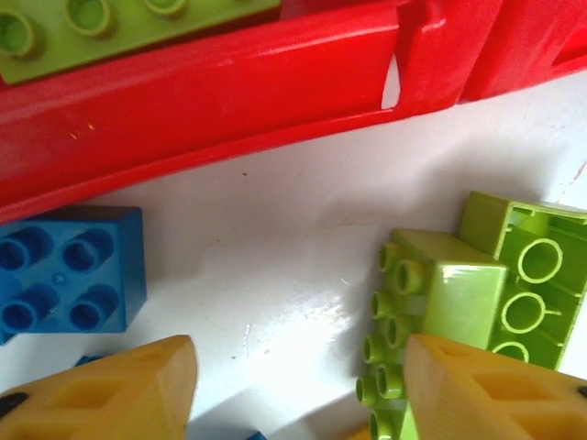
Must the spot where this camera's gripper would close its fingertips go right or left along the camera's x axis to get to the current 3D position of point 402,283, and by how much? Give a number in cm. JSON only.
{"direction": "right", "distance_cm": 2.9}

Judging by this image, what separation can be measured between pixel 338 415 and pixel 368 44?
125 millimetres

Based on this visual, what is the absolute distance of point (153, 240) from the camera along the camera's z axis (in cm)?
11.1

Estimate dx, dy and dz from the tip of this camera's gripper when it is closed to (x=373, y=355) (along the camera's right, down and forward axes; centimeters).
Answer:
(2.3, 0.7, 1.8)

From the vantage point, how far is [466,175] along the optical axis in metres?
0.115

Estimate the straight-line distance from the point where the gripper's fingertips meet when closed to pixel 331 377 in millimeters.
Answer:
42

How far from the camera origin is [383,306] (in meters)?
0.110

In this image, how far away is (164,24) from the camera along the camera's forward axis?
0.077m

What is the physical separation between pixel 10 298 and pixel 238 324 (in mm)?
63

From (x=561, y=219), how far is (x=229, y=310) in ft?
0.345

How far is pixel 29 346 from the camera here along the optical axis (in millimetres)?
115

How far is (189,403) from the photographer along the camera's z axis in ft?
0.293

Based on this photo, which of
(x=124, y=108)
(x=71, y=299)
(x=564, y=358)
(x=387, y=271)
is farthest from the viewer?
(x=564, y=358)

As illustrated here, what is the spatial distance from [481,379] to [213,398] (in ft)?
0.300

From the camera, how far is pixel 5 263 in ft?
0.288

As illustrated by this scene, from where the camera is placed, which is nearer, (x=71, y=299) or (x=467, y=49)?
(x=467, y=49)

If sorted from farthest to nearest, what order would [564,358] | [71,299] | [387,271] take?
[564,358] → [387,271] → [71,299]

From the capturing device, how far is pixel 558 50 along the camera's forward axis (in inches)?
2.72

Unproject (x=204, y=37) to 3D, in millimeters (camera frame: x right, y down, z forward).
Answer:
(-20, -41, 80)

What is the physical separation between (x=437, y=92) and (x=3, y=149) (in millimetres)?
81

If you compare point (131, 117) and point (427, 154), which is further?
point (427, 154)

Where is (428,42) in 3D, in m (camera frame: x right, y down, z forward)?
(0.023, -0.030, 0.061)

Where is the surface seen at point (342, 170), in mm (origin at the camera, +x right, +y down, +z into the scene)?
(15, -15, 111)

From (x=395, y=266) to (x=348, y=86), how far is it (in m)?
0.061

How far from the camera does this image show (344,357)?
0.127 m

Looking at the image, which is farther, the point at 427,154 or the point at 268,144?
the point at 427,154

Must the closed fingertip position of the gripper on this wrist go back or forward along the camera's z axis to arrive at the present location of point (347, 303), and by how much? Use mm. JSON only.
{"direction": "forward", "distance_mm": 28}
